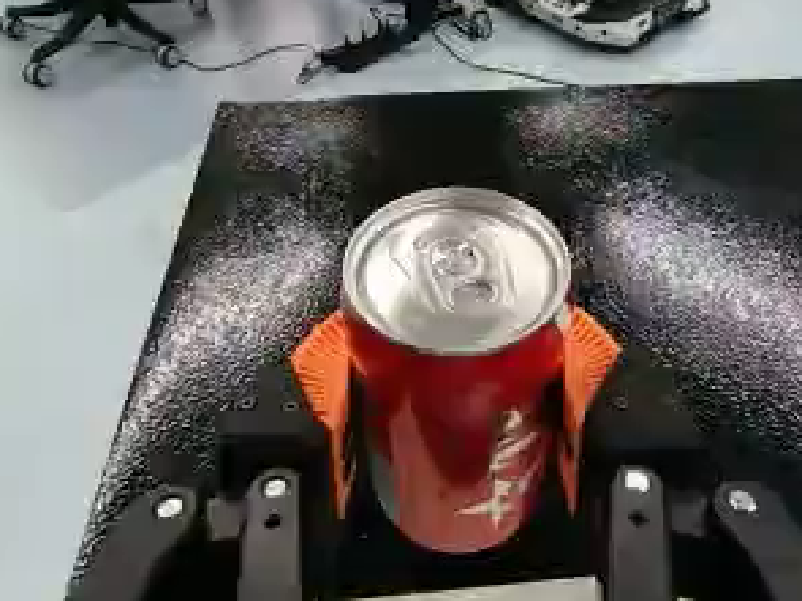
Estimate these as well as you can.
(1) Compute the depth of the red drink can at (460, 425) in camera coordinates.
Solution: 15.6cm
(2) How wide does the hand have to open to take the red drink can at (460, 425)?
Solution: 4.9cm
